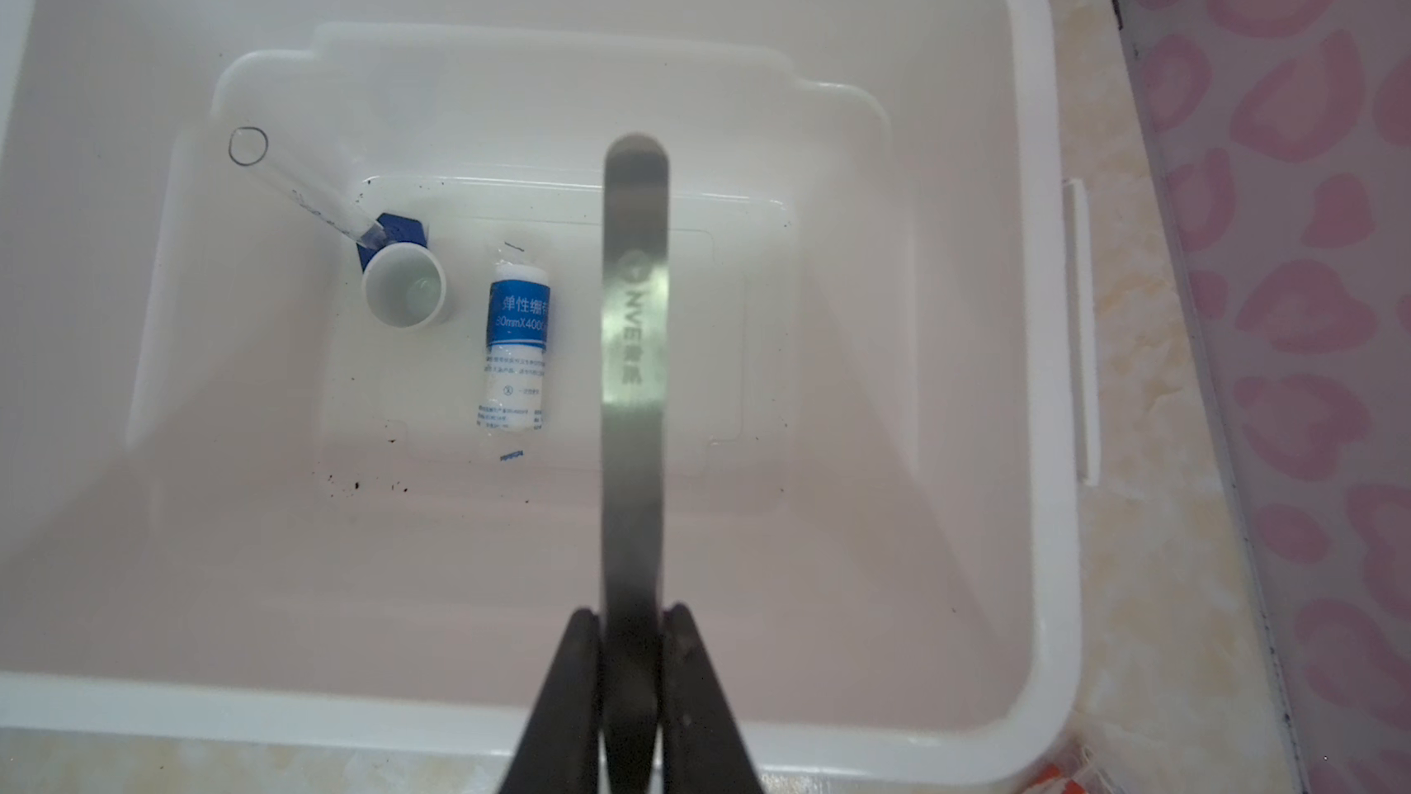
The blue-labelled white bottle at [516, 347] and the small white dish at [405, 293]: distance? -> 2.9 in.
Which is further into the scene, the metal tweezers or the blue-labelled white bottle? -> The blue-labelled white bottle.
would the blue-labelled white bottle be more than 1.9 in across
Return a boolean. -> False
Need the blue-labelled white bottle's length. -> 3.3 in.
